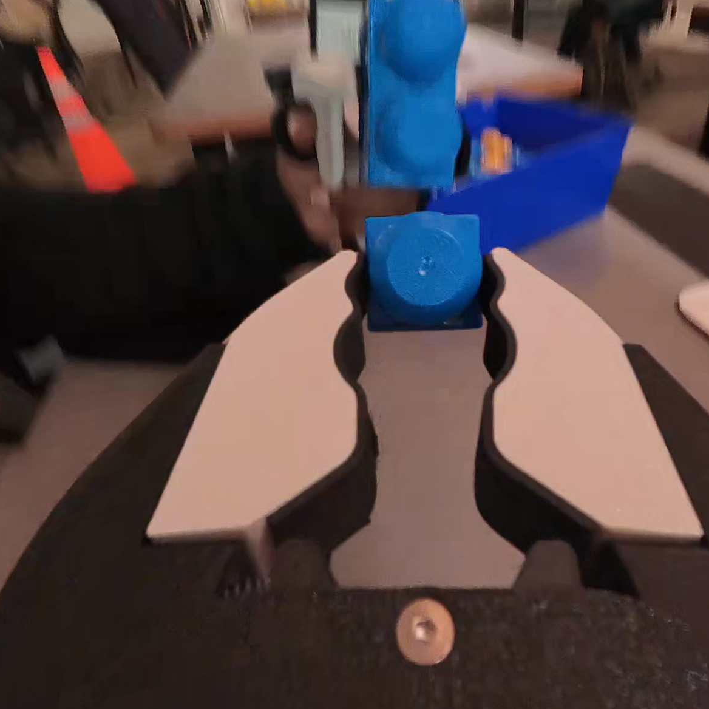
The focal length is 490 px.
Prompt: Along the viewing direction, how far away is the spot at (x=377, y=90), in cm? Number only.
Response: 15.2

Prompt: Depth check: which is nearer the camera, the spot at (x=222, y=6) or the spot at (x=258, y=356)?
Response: spot at (x=258, y=356)

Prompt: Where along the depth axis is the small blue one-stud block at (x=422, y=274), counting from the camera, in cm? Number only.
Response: 10.9

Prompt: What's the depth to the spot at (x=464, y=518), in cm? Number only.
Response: 28.1

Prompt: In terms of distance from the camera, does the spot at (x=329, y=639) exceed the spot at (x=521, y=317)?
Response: no

